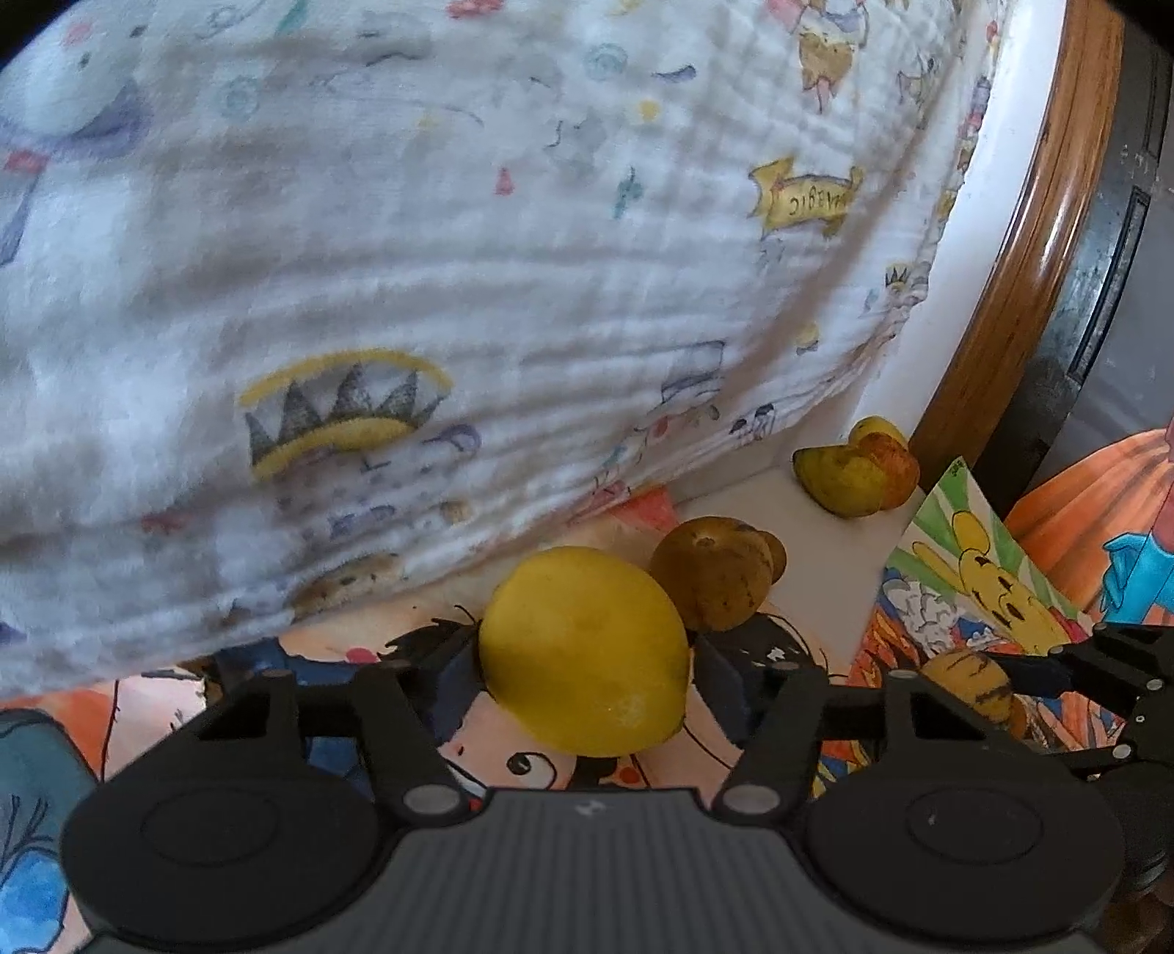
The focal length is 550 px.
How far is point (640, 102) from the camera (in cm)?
7.7
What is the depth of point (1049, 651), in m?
0.309
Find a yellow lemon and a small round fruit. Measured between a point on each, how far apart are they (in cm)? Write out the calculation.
Yellow lemon: at (580, 643), depth: about 12.1 cm
Small round fruit: at (715, 564), depth: about 19.3 cm
Gap in the image plane: about 4.8 cm
Depth gap = 19.3 - 12.1 = 7.2 cm
Straight-line distance = sqrt(gap in the image plane^2 + depth gap^2) = sqrt(4.8^2 + 7.2^2) = 8.7 cm
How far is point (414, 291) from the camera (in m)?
0.074
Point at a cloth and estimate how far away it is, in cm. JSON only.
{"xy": [365, 293], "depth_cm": 6.9}
